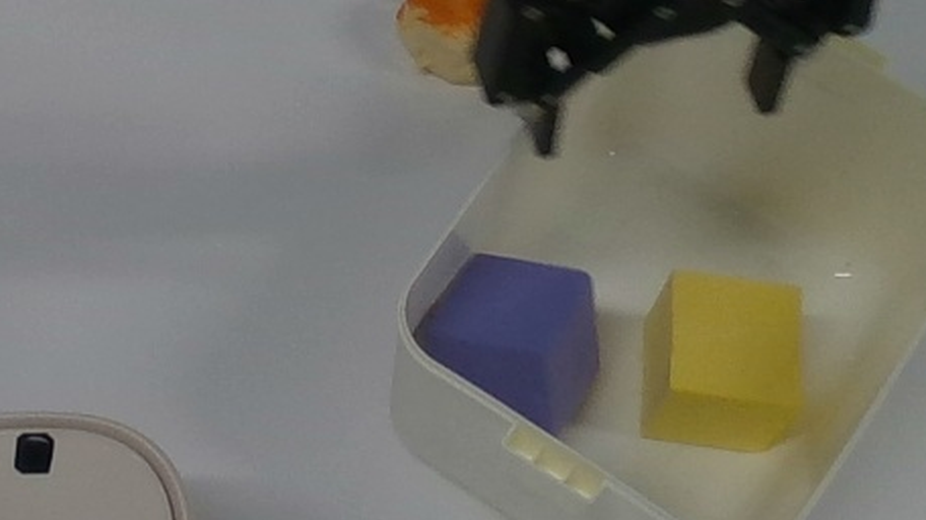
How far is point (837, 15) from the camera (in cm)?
69.5
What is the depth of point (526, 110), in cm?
72.0
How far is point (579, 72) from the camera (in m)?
0.692
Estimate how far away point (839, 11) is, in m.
0.691
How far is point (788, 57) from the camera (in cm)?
71.4
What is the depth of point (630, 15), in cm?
66.9
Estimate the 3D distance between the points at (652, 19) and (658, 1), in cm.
0.7
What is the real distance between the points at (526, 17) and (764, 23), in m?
0.096
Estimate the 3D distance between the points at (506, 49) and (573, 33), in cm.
3.5
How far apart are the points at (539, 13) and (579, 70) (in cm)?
4.5
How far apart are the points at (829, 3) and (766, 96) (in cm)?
4.8
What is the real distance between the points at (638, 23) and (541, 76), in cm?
4.7
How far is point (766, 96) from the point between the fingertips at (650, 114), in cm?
4.6
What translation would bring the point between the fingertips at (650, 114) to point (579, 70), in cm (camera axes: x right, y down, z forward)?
-4.1, -1.2, -5.6
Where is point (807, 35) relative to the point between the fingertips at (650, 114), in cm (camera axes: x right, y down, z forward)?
4.9, -2.6, -4.7
